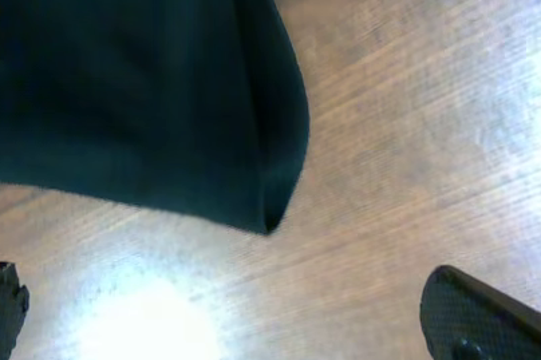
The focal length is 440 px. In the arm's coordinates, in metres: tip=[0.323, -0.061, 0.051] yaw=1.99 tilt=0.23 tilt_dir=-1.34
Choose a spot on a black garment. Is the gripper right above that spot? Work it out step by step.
Black garment: at (43, 40)
Where the gripper would land: (262, 166)
Offset right in the image ≈ -0.079 m
Offset up in the image ≈ 0.039 m
Image right, in the arm's axes = (cos(yaw), sin(yaw)) = (cos(1.99), sin(1.99)) = (-0.407, 0.913)
Image up, in the arm's axes = (-sin(yaw), cos(yaw)) = (-0.913, -0.407)
Move = offset right × image right + offset up × image up = -0.079 × (-0.407, 0.913) + 0.039 × (-0.913, -0.407) = (-0.003, -0.088) m
Goal = tip + move = (0.323, -0.061) + (-0.003, -0.088) = (0.320, -0.149) m
Distance to move = √((-0.003)² + (-0.088)²) = 0.088 m
Lined up (within 0.02 m)? 0.088 ≥ 0.02, so no
